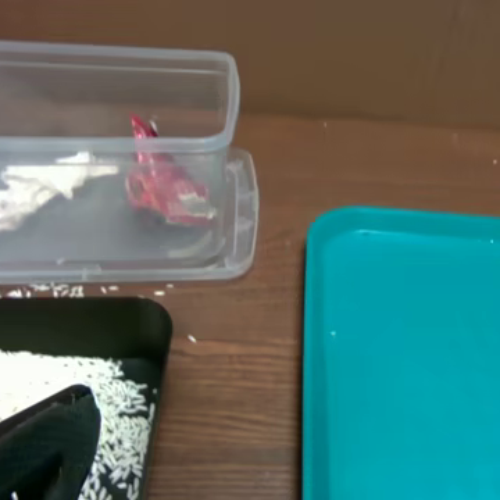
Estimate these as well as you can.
how much do we shift the wrist sideways to center the fingers on the black tray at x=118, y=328
A rough figure will do. Tell me briefly.
=> My estimate is 11 cm to the left.
How deep is the black tray relative to the fingertips, in the gripper's pointing direction? A rough figure will do. Tell me briefly.
=> It's 13 cm.
